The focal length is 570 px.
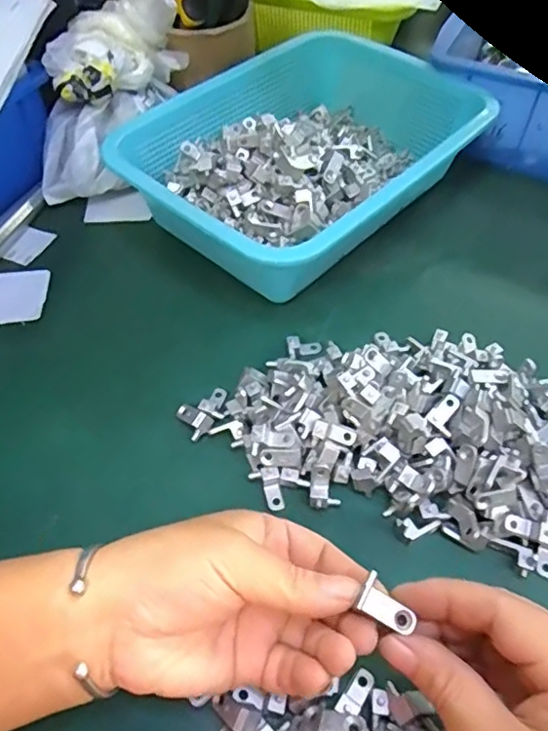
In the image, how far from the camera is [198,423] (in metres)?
0.337

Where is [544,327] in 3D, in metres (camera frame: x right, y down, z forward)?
(0.191, -0.027, 0.403)

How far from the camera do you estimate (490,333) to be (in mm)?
400

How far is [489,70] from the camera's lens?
448 mm

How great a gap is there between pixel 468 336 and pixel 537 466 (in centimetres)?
10.2

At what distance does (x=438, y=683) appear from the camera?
206 mm

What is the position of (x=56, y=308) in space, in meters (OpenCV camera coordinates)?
(-0.155, -0.041, 0.406)

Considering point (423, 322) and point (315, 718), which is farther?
point (423, 322)

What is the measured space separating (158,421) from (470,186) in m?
0.329

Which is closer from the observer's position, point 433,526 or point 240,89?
point 433,526

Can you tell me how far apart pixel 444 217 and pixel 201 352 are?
0.758 ft

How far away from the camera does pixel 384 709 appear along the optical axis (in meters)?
0.249

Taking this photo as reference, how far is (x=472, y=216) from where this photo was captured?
0.463 meters

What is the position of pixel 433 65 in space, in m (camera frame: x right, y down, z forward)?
(0.127, -0.239, 0.454)

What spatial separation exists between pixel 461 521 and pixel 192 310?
218 millimetres

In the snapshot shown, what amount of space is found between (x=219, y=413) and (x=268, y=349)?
0.191 feet

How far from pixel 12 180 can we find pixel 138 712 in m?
0.380

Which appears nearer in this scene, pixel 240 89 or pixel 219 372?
pixel 219 372

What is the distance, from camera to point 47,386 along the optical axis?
37.5cm

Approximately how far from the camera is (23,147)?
17.52 inches

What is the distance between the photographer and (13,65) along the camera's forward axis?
381 mm

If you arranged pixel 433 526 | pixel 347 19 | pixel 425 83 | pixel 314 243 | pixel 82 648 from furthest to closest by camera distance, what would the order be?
pixel 347 19 > pixel 425 83 > pixel 314 243 > pixel 433 526 > pixel 82 648

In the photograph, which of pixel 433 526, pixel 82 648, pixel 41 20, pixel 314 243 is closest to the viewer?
pixel 82 648
